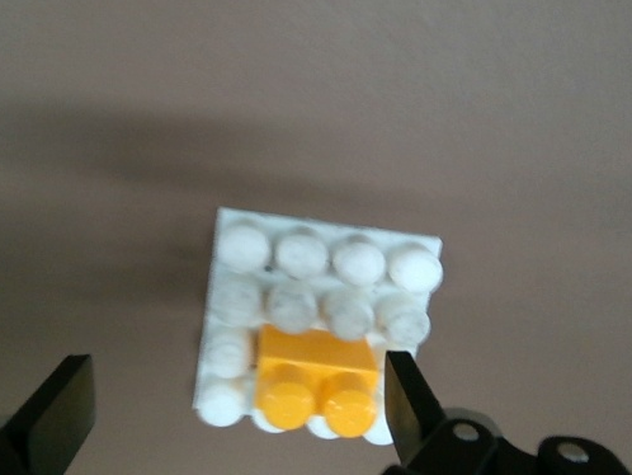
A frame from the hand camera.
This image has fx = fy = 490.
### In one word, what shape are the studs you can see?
Round

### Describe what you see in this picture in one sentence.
A small yellow toy brick sits on a larger white studded brick on a plain brownish surface, with black gripper fingers at the lower edge of the view.

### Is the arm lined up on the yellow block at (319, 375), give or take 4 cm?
no

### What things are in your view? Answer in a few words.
White studded brick, yellow brick, black gripper fingers

